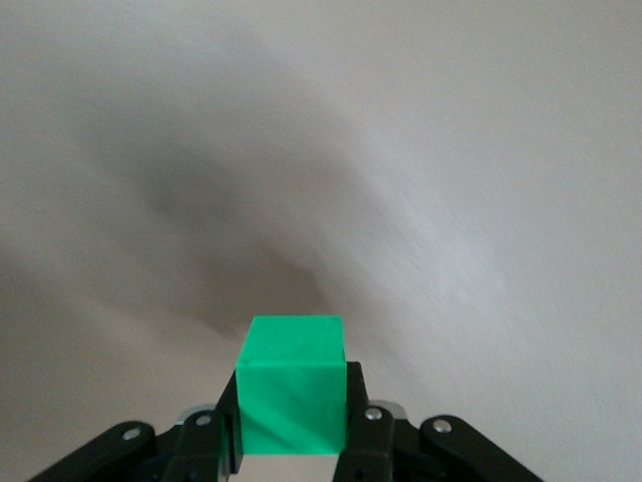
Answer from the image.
How much jaw opening does the green cube at pixel (291, 366) require? Answer in a sentence.
A gripper closing on the green cube at pixel (291, 366) needs an opening of about 35 mm.
